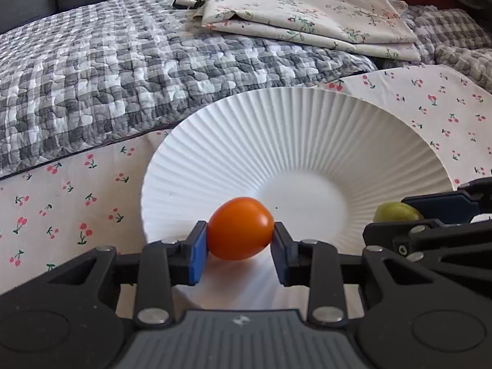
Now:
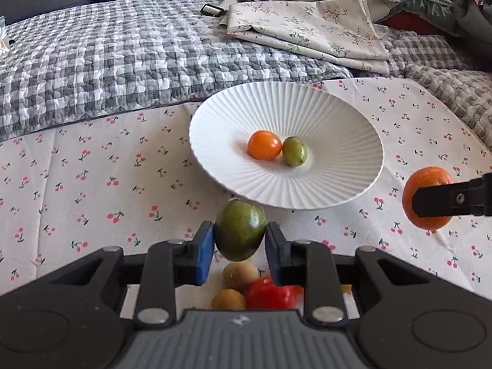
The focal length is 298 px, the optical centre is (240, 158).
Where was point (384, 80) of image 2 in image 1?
[417, 70]
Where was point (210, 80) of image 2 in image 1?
[182, 95]
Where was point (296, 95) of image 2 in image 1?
[309, 105]
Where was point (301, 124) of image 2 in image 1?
[321, 150]
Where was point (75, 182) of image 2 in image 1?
[8, 269]
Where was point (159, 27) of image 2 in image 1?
[117, 30]
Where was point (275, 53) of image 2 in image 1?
[271, 45]
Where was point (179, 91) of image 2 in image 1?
[139, 117]
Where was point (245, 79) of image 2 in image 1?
[232, 87]
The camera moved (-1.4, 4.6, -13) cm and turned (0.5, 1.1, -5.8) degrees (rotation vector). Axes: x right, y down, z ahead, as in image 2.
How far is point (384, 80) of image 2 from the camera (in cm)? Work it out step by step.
In image 1: (417, 70)
Lens distortion: too large to triangulate
Depth by eye ≈ 47.0 cm
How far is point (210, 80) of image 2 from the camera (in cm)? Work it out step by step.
In image 1: (182, 95)
Lens distortion: small
With the camera's turn undone = (182, 95) rotated by (-0.5, -1.1, 5.8) degrees = (183, 92)
Parallax in x = 183 - 210 = -27 px
Pixels from centre = 183 - 240 = -57 px
Depth = (focal length · move right - pixels from centre · move ahead) / parallax = (298 · (-1.4) - (-57) · (-13)) / (-27) = (-417.2 - 741) / (-27) = -1158.2 / (-27) = 42.9 cm
